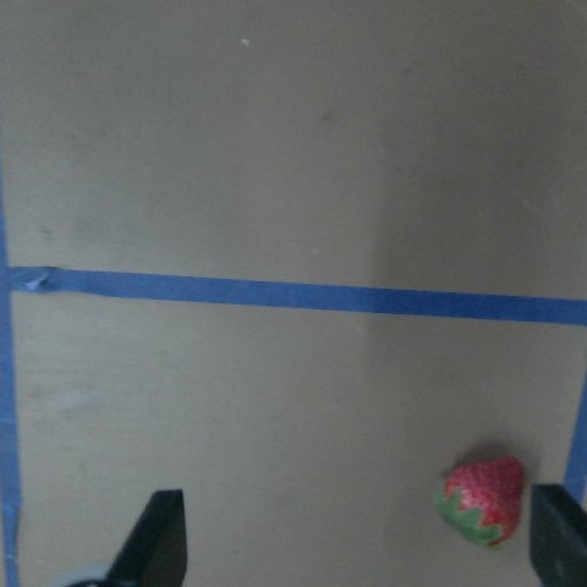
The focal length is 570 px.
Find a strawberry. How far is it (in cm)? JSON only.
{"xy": [478, 502], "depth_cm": 20.8}
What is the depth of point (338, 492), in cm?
23.9
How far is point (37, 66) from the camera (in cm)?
19.9
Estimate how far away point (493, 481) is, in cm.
21.1
